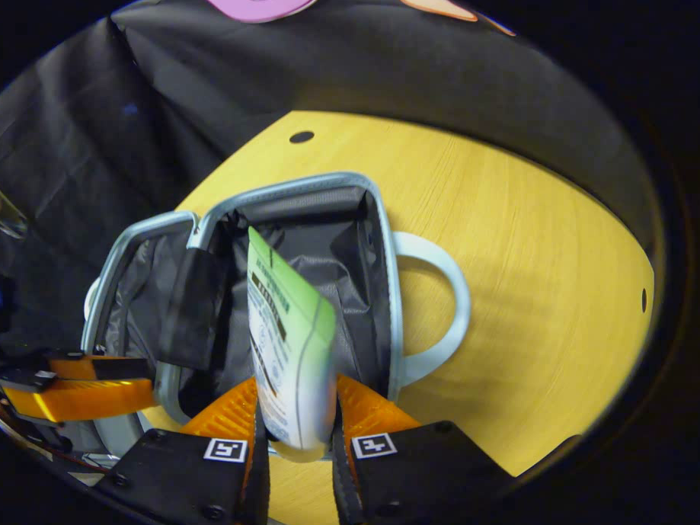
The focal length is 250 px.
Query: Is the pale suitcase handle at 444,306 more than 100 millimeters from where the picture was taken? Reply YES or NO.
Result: YES.
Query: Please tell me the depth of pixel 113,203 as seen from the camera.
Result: Pixel 113,203 sits about 581 millimeters away.
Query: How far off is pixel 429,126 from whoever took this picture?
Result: The camera is 419 millimeters from pixel 429,126.
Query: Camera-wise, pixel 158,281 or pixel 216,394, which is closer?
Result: Pixel 216,394 is in front.
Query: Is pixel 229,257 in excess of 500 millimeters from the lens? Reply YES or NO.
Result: NO.
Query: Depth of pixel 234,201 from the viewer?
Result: Somewhere near 286 millimeters.
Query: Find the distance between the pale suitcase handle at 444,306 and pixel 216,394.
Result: Just about 287 millimeters.
